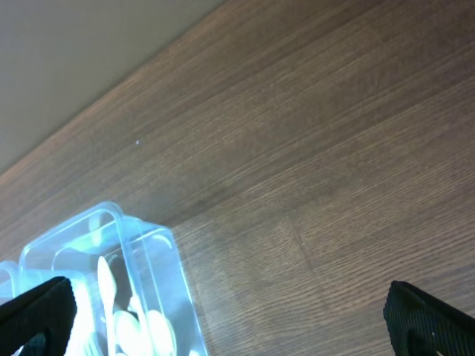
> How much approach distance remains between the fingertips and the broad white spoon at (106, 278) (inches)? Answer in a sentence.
The approach-axis offset between the TCP and the broad white spoon at (106, 278) is 8.8 in.
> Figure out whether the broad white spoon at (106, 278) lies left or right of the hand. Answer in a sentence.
Relative to the end effector, the broad white spoon at (106, 278) falls on the left.
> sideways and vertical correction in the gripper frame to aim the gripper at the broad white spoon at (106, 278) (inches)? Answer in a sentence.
It's 5.8 in to the left and 7.7 in down in the gripper's frame.
